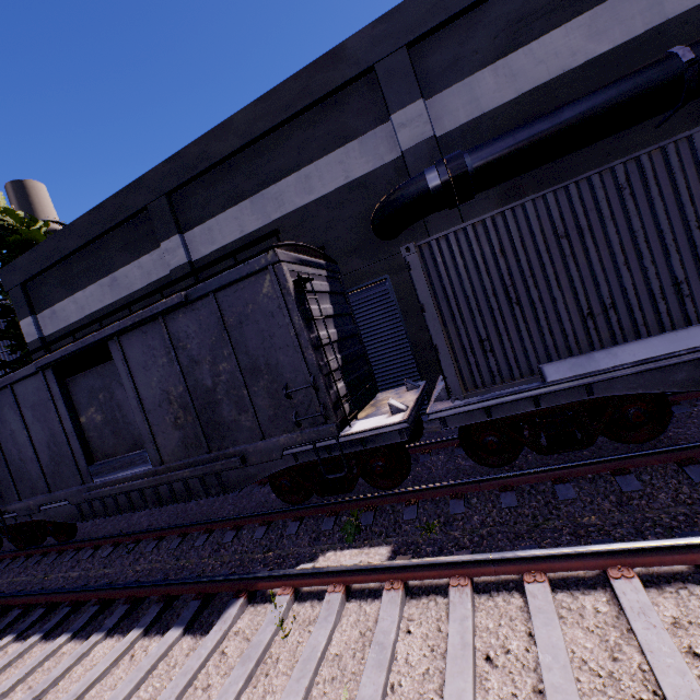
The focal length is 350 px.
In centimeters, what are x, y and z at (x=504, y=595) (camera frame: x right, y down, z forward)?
(161, 255, 364)

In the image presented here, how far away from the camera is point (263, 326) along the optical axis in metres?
6.26

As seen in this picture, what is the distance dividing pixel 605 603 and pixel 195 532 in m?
7.68

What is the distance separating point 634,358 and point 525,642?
3.75 metres

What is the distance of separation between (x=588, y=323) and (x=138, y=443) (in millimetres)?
12976

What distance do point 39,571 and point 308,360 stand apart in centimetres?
954

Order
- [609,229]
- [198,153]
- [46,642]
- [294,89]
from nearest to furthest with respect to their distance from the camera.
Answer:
[609,229] → [46,642] → [294,89] → [198,153]

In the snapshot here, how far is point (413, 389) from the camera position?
7.75 m

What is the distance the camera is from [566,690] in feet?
8.50

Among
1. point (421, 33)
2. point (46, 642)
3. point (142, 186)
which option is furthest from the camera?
point (142, 186)

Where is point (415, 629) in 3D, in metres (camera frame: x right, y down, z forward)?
(0.67, 2.88, 3.60)

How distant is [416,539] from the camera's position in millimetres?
5219

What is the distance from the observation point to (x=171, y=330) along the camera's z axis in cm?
693

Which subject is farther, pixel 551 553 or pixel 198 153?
pixel 198 153

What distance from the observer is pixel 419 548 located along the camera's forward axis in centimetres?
495

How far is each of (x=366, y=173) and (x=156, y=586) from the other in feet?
35.4

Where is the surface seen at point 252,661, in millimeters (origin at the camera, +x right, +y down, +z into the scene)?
(-1060, 3370, 3791)

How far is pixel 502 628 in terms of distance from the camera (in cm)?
331

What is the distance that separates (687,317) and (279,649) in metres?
6.52

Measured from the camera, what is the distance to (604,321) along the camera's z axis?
195 inches

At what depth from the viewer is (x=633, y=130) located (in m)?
8.25

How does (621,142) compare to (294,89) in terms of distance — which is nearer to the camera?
(621,142)

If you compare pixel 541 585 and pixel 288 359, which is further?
pixel 288 359
